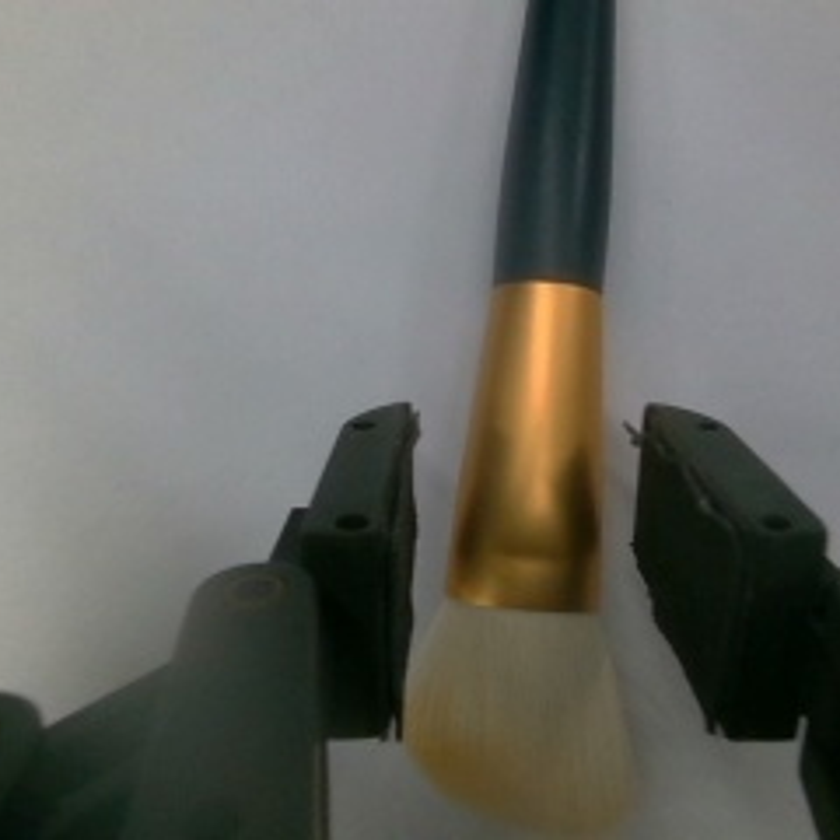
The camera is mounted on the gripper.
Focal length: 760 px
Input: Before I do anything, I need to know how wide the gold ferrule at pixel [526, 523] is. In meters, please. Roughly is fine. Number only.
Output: 0.02
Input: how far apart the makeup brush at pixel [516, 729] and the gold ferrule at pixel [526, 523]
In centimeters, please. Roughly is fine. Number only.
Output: 3
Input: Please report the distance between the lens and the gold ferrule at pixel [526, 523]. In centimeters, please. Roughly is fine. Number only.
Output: 11
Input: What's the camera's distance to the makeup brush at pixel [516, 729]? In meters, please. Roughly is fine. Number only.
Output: 0.10
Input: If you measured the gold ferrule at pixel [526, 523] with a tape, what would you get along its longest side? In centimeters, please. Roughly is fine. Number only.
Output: 5
